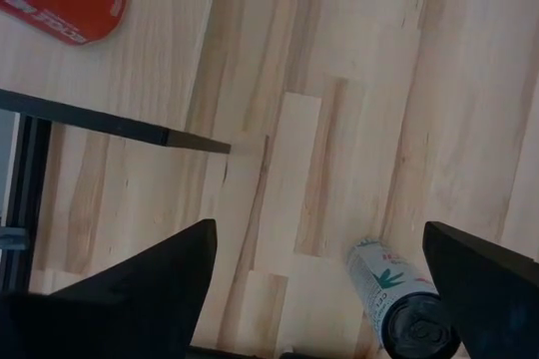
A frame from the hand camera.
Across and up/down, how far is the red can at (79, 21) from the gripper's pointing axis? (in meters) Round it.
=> 0.14 m left, then 0.08 m up
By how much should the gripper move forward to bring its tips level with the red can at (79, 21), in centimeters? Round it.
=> about 10 cm
